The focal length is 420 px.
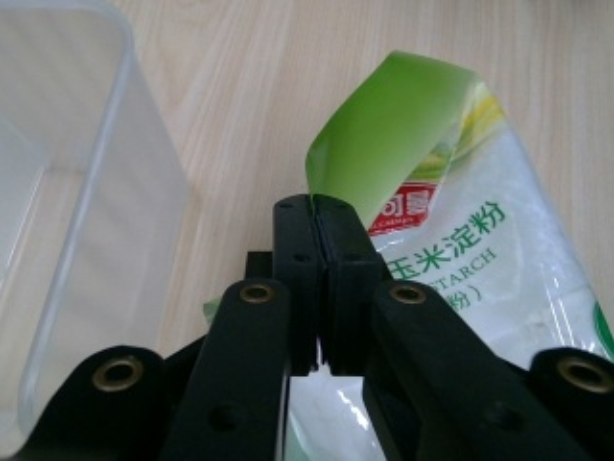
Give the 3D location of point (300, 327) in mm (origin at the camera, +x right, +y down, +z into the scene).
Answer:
(-1, 20, 86)

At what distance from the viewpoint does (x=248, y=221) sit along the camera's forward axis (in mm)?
197

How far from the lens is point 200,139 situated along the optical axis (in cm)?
21.6

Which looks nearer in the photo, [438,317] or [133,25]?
[438,317]

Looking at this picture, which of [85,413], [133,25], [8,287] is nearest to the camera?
[85,413]

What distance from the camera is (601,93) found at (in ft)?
0.703

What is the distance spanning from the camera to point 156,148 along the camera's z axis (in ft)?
0.493

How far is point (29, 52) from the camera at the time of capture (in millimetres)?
149

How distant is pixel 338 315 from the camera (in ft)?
0.279

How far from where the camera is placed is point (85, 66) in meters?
0.152

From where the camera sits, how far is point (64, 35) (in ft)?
0.461

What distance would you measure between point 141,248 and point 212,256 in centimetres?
4.9

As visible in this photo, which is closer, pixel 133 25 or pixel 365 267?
pixel 365 267

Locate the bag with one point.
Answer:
(411,145)

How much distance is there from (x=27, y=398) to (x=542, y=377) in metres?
0.096

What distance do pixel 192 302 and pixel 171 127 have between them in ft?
0.317

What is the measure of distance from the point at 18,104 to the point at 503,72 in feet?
0.770

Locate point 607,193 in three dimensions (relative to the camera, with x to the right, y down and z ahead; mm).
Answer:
(135, -17, 194)
